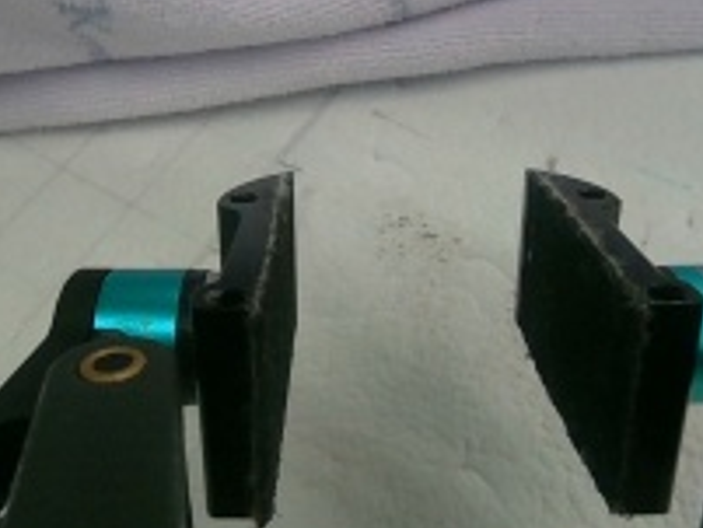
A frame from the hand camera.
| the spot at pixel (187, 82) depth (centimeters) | 16.1 |
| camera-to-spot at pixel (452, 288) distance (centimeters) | 14.0 |
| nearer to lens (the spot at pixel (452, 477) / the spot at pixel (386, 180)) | spot at pixel (452, 477) |
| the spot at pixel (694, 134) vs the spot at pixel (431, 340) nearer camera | spot at pixel (431, 340) |
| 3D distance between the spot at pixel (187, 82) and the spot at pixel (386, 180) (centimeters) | 4.9 |
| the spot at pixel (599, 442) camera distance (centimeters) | 7.9 |
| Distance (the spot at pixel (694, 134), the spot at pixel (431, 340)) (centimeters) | 7.2 |
